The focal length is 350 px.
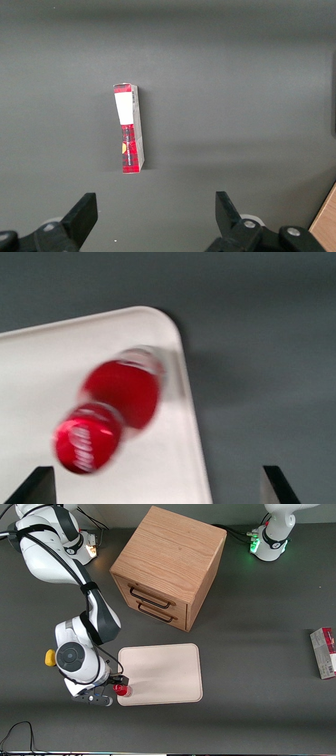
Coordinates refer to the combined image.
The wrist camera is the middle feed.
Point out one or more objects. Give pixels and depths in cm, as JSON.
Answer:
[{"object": "bottle", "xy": [110, 408], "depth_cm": 18.9}]

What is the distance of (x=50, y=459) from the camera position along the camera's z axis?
0.345 metres

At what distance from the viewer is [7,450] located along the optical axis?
1.128 ft

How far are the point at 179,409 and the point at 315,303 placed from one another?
0.160 meters

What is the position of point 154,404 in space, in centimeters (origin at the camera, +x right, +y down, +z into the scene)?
(-0.9, 1.7, 23.4)

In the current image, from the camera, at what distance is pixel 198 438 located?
339mm

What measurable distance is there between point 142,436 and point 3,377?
0.142 m

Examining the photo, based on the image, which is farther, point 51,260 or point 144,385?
point 51,260

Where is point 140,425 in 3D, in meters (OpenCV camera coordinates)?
(-0.017, 0.029, 0.220)

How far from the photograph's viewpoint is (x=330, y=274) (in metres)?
0.310

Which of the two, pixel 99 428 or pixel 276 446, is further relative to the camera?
pixel 276 446

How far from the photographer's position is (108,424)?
174mm

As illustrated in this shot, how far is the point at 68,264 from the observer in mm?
313

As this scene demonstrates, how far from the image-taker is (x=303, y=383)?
32.8 cm

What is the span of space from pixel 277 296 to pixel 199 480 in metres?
0.190

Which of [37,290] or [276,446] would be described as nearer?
[37,290]

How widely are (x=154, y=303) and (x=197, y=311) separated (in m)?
0.040

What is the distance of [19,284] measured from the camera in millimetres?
317
